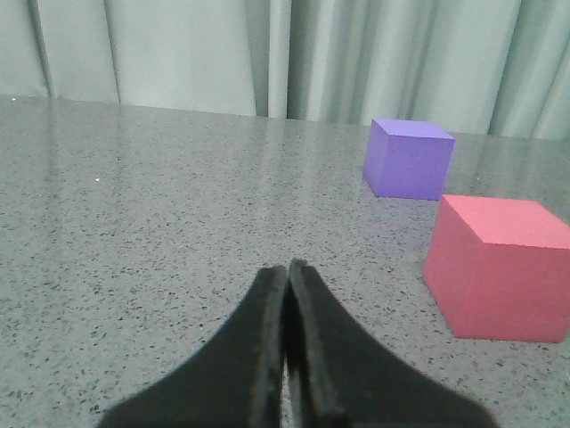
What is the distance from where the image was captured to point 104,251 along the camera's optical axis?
0.921 ft

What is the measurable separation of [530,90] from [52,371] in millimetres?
680

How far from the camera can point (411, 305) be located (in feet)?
0.846

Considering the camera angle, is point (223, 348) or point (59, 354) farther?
point (59, 354)

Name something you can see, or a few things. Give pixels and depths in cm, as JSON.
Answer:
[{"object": "purple cube", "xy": [408, 159], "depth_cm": 39.0}, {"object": "pink-red cube", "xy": [499, 265], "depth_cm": 21.8}]

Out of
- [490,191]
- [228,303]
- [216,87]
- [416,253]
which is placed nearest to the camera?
[228,303]

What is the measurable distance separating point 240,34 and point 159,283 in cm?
43.6

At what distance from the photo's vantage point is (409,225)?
1.165ft

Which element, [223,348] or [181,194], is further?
[181,194]

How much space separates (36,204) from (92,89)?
338 mm

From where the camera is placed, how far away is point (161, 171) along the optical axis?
1.356ft

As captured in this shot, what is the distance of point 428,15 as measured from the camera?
2.079 ft

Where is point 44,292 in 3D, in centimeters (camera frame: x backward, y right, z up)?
(-23.9, -13.1, -5.4)

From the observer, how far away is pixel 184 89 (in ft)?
2.051

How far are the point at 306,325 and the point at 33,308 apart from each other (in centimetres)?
19.6

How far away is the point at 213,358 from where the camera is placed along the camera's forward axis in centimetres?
7.3

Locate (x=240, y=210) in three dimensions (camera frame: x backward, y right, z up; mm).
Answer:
(-352, -36, -13)

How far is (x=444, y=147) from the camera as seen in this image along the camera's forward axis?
387mm
